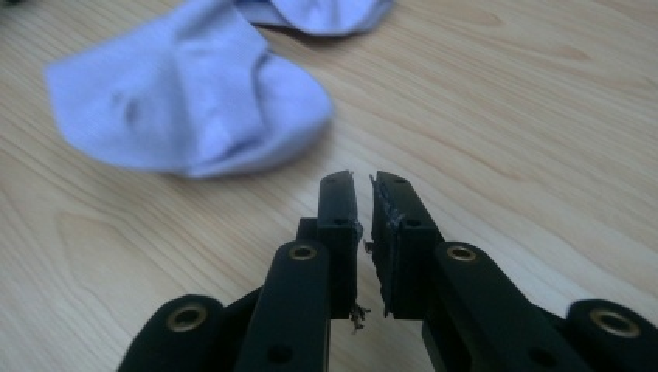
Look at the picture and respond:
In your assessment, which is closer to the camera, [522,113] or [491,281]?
[491,281]

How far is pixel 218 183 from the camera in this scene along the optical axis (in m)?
0.144

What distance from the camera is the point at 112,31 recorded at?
188mm

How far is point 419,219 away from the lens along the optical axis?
77 mm

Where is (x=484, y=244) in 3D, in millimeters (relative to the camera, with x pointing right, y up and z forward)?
(63, -23, 134)

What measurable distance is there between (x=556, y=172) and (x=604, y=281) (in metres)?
0.048

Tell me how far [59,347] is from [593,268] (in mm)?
198

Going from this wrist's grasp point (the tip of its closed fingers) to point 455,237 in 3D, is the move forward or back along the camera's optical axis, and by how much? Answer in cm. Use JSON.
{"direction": "forward", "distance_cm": 2.3}

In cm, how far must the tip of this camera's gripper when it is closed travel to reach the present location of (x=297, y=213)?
3.4

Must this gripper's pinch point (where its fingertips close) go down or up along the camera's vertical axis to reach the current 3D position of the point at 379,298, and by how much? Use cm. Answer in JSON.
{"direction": "down", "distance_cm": 3.1}

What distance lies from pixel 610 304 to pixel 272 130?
0.117 meters

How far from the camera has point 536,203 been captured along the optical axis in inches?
5.61

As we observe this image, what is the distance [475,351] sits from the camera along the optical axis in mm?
52

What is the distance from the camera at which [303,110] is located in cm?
14.6

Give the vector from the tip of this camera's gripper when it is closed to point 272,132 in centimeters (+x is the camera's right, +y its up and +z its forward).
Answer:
(-3.2, 3.1, 2.7)

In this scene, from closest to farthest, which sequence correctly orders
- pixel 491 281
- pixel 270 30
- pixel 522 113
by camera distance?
pixel 491 281 → pixel 522 113 → pixel 270 30

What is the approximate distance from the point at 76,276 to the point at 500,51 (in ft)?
0.741

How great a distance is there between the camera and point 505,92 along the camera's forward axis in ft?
0.561

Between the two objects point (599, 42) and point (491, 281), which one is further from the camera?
point (599, 42)

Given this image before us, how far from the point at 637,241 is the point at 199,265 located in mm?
175

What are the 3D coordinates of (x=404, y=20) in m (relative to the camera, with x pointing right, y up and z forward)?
(0.045, 0.097, 0.195)

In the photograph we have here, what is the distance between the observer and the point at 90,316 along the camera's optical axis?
0.119 meters

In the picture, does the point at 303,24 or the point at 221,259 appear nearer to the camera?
the point at 221,259

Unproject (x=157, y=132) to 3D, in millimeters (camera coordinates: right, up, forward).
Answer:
(-64, 20, 126)

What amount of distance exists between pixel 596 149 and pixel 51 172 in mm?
247

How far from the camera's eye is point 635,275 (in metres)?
0.130

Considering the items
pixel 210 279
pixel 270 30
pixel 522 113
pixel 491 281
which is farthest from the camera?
pixel 270 30
